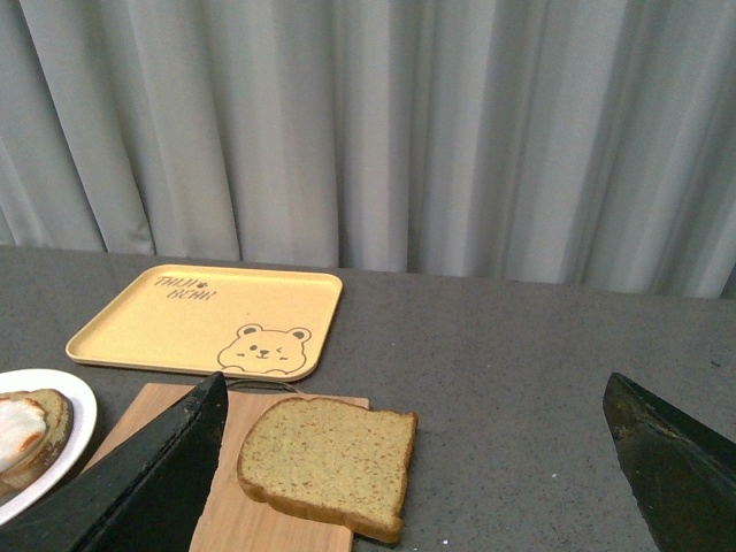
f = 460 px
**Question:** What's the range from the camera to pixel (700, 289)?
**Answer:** 0.665m

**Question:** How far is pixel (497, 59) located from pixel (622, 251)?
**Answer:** 0.337m

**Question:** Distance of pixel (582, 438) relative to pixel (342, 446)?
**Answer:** 0.230m

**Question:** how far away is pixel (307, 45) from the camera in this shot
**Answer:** 0.569m

